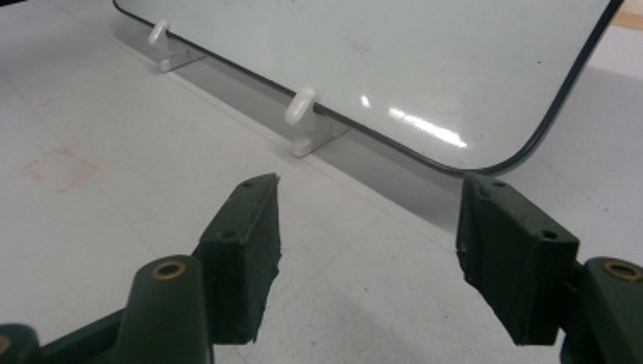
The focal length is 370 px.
The spot at [293, 246] is at a depth of eighteen centimetres.
The spot at [306, 262] lies at roughly seventeen centimetres from the camera.
From the lens, the spot at [84, 212] is about twenty-one centimetres away.
Between the spot at [231, 41] and the spot at [601, 270], the more distant from the lens is the spot at [231, 41].
Looking through the camera, the spot at [327, 96] is about twenty centimetres away.
The range from the camera to the spot at [250, 118] is twenty-six centimetres.
The actual distance between the spot at [250, 118] and the spot at [231, 41] is close to five centimetres.
